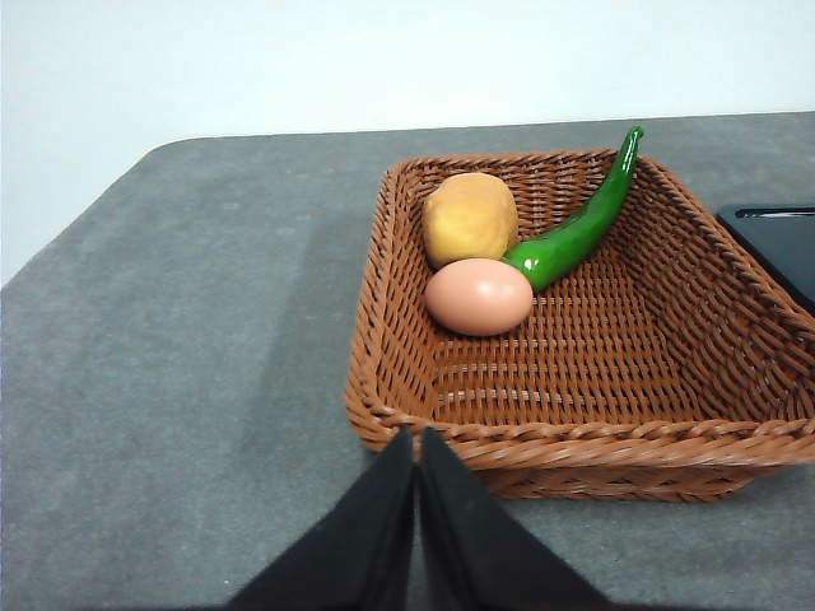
The smooth matt egg at pixel x=479, y=298 is the destination. Which way should the wicker basket at pixel x=655, y=378 be pushed: left or right?
A) left B) right
=> A
Quick check: is the smooth matt egg at pixel x=479, y=298 narrow enough for fingers that open to 10 cm?
A) Yes B) No
=> A
To land on the glossy green pepper at pixel x=548, y=257, should the wicker basket at pixel x=655, y=378 move up or down on screen?
A) down B) up
=> B
Imagine sliding the smooth matt egg at pixel x=479, y=298 to where the glossy green pepper at pixel x=548, y=257 is: how far left/right, up/down and forward/back does it go, by the camera's axes?
A) 5 cm left, 3 cm down, 5 cm forward B) 5 cm right, 3 cm up, 5 cm forward C) 5 cm right, 3 cm down, 5 cm forward D) 5 cm left, 3 cm up, 5 cm forward
=> B
